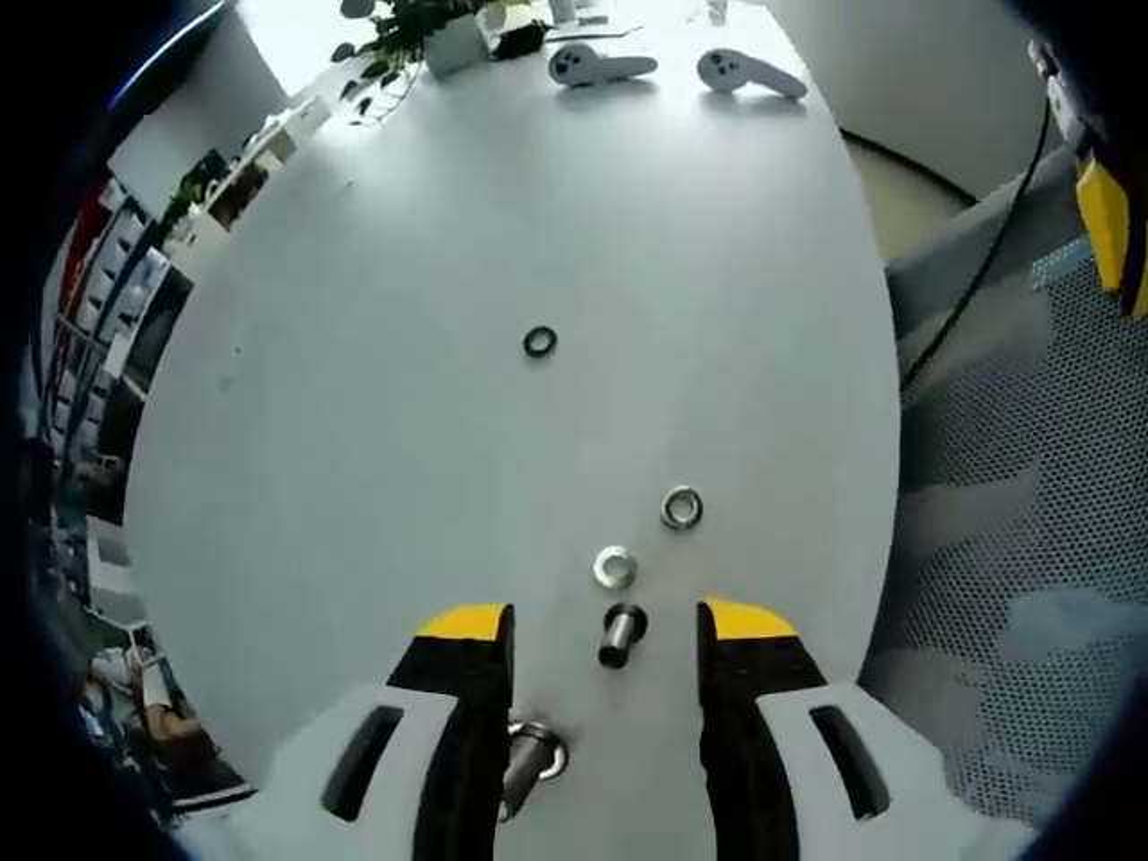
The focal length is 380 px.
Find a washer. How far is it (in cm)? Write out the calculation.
Location: (616, 569)
Endpoints: (598, 552), (630, 584)
Apparent span = √((630 − 598)² + (584 − 552)²) = 45 px
Real span ≈ 2.1 cm
Distance from the camera = focal length × real span / apparent span = 380 × 2.1 / 45 = 17.7 cm
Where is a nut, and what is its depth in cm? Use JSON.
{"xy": [678, 510], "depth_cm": 17.0}
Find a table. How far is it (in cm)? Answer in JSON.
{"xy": [449, 339], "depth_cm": 21.6}
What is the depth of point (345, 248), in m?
0.276
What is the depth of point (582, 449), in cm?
18.5
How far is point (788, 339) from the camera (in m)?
0.187
